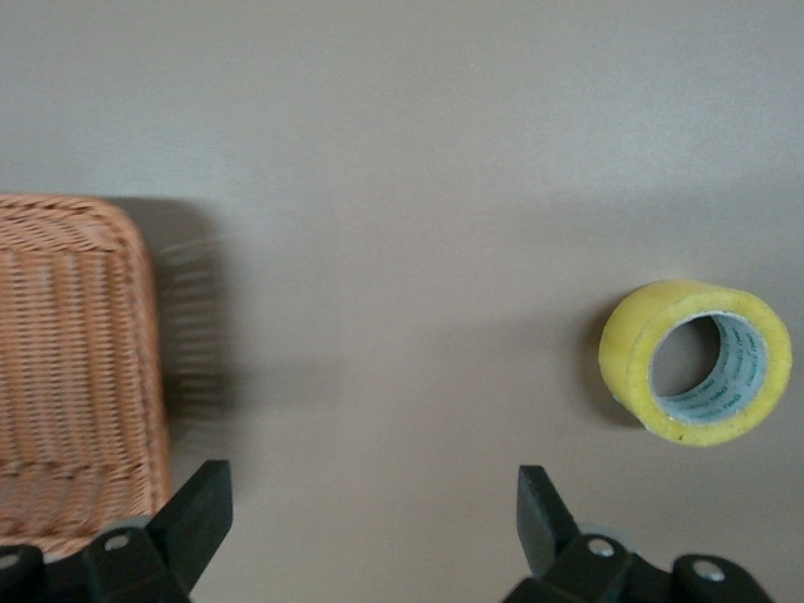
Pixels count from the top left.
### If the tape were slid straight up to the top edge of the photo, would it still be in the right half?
yes

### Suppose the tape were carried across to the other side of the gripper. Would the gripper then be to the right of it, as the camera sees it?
yes

